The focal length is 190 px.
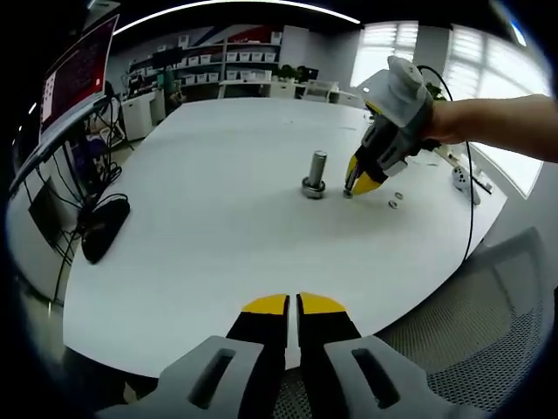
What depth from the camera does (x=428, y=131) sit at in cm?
16.1

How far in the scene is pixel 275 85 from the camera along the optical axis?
254.8 cm

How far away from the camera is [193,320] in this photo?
13.0 centimetres

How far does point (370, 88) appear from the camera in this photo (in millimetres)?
155

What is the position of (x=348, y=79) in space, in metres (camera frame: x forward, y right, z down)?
(3.942, 1.625, -3.650)

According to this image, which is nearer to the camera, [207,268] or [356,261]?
[207,268]

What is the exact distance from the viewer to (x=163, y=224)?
203mm

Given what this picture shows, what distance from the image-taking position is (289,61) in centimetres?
417.4

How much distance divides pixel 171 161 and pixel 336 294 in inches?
14.87

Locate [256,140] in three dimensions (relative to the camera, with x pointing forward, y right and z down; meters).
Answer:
(0.414, -0.078, -0.171)

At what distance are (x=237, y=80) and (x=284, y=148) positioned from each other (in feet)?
10.472

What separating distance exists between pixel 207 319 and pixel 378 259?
20.0cm

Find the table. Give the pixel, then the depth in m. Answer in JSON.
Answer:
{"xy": [218, 218], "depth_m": 0.224}

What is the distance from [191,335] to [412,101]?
0.314 metres

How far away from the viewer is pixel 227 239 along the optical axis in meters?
0.203

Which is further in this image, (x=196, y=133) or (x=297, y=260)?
(x=196, y=133)

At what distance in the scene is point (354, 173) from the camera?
0.888 ft
